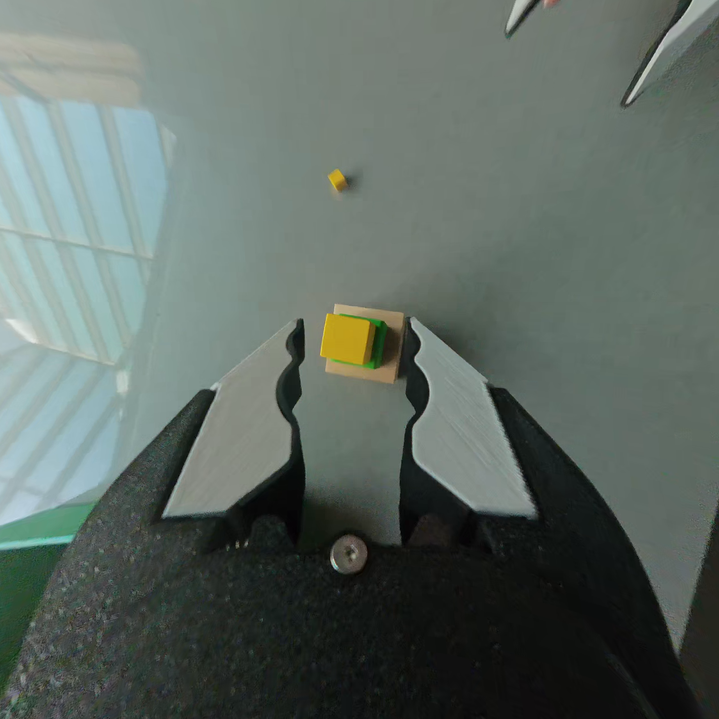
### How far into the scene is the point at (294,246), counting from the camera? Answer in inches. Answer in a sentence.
The depth is 11.2 in.

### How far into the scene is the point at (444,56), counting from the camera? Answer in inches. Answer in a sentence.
The depth is 10.2 in.

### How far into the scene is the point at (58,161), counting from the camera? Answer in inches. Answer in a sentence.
The depth is 12.8 in.

